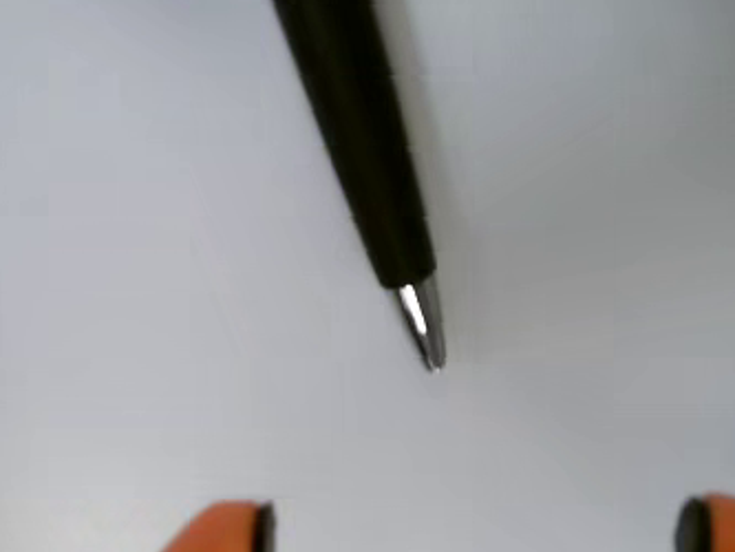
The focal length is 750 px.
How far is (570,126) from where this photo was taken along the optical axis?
11.6cm

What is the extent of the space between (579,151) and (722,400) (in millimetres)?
62

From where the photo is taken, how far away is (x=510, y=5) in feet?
0.347

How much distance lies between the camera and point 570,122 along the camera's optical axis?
0.116 metres

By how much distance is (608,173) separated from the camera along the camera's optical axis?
121 millimetres

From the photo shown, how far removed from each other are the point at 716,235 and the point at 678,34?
35 millimetres

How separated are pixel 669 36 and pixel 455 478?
8.2 centimetres

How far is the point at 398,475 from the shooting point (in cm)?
13.7

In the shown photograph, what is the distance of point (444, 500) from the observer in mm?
142

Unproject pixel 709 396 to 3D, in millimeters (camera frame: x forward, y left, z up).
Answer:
(143, -65, -23)

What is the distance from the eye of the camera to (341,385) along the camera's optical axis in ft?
0.412

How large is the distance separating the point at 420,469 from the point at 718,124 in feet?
0.250

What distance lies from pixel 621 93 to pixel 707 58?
1.4cm

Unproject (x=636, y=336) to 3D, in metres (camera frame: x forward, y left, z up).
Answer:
(0.135, -0.048, -0.011)

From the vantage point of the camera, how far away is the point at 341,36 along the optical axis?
9.6cm

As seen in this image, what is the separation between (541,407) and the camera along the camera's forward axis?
0.448 ft

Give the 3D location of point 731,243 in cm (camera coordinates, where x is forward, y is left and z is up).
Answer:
(13.1, -6.2, 0.5)
